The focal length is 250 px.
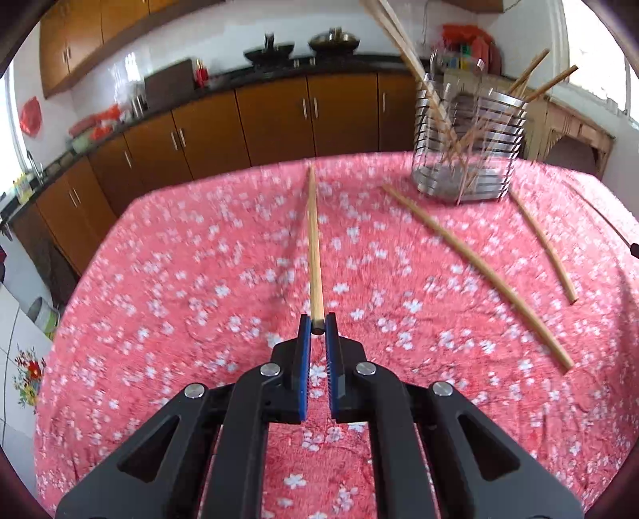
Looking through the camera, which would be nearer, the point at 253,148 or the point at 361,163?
the point at 361,163

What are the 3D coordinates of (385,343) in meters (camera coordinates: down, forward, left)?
(0.051, 0.140, -0.040)

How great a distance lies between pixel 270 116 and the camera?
1.104 meters

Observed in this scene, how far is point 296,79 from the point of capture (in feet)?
3.220

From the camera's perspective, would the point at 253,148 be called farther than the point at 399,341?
Yes

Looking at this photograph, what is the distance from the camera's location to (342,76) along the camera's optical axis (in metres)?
0.989

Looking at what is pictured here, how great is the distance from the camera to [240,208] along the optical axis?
0.263m

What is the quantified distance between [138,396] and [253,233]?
175 mm

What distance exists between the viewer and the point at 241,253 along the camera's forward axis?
0.683 ft

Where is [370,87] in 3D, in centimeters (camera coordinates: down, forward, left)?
(-89.9, 103.8, -26.9)

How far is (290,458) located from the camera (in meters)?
0.095

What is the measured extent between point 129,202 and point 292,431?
5.916 feet

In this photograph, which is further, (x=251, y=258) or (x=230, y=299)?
(x=251, y=258)

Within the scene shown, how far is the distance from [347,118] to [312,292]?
4.239 feet

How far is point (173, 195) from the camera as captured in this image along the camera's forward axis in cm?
31.3

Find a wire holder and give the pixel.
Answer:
(467,139)

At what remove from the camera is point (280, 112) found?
1097mm

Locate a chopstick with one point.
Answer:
(314, 247)

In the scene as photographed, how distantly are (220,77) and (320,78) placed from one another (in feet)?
2.587
